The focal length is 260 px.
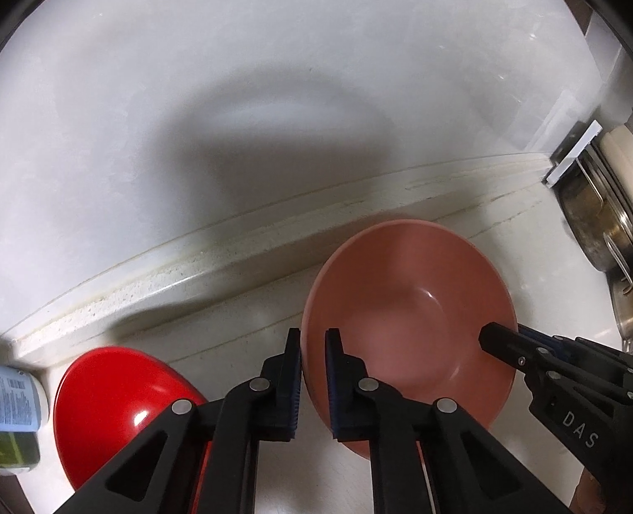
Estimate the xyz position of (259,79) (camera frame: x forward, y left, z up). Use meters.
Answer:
(0.070, 0.019, 0.060)

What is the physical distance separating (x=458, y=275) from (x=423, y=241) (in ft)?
0.108

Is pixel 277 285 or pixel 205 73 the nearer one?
pixel 205 73

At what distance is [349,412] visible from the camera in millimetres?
67

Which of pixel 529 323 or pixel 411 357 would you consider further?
pixel 529 323

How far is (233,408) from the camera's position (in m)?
0.063

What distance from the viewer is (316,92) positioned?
3.28 inches

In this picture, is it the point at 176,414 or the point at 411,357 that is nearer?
the point at 176,414

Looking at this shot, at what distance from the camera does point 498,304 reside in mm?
123

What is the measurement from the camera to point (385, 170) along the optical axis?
147mm

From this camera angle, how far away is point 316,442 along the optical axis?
12.8cm

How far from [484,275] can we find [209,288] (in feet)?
0.554

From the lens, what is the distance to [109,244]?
9.4 centimetres

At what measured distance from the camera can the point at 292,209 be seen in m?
0.139

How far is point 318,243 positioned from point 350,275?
3.4cm

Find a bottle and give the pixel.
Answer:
(10,408)

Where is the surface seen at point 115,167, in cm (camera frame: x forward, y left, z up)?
(6.8, 7.4, 3.4)

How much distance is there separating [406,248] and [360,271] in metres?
0.032
